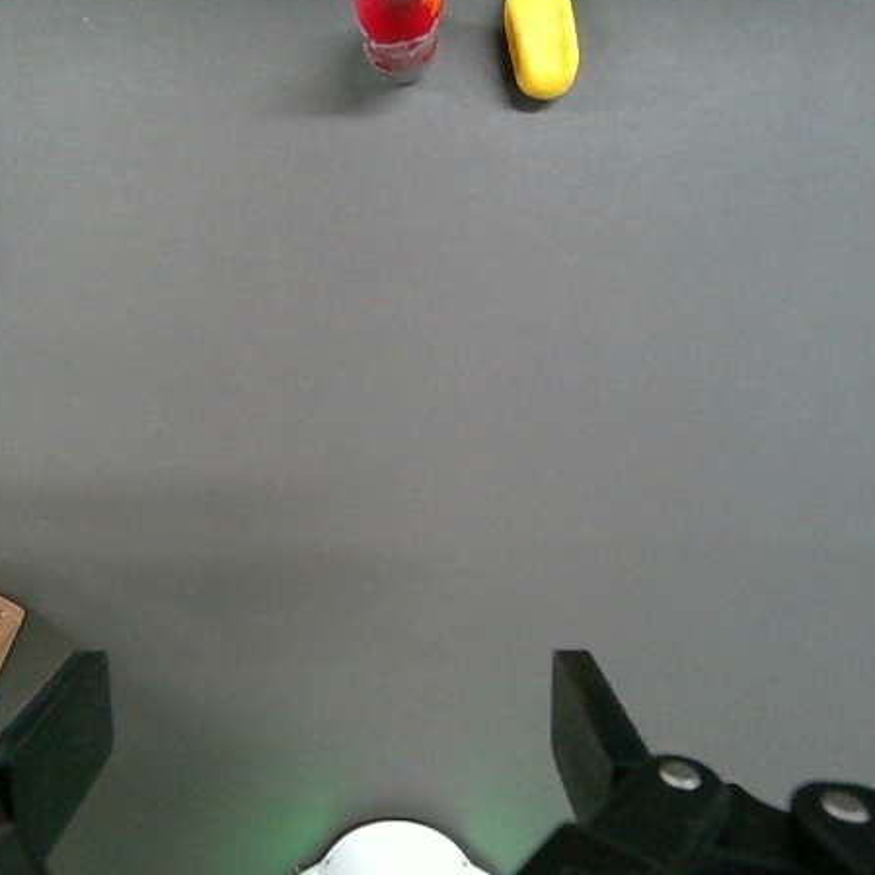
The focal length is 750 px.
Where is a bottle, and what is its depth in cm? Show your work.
Pixel: (398, 12)
Edge pixels: (355, 11), (441, 11)
Size in pixels = 441 - 355 = 86 px
Real size ≈ 5.0 cm
Depth = focal length * real size / size in pixels = 750 * 5.0 / 86 = 43.6 cm
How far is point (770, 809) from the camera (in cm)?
9.6
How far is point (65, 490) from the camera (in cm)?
62.3
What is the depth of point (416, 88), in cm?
55.4
